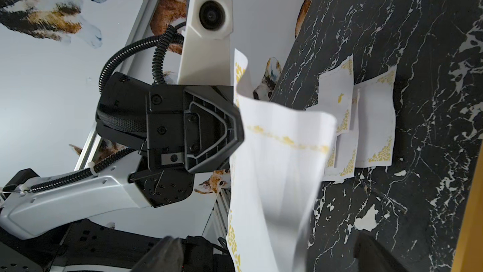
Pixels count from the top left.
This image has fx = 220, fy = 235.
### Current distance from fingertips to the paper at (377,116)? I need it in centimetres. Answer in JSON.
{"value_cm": 29.5}

